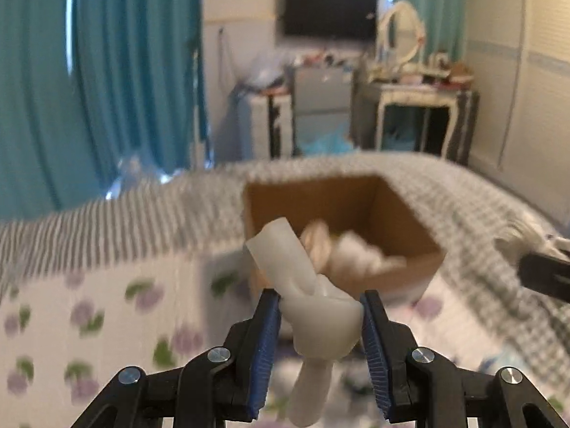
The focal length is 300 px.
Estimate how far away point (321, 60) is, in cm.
183.3
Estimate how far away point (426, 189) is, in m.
0.61
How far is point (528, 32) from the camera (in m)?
1.57
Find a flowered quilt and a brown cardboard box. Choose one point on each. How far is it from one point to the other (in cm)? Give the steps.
Flowered quilt: at (102, 316), depth ≈ 33.6 cm
Brown cardboard box: at (360, 204), depth ≈ 48.5 cm
Offset across the image ≈ 41.2 cm
Depth offset = 48.5 − 33.6 = 14.9 cm
Total distance = √(offset across the image² + depth offset²) = √(41.2² + 14.9²) = 43.8 cm
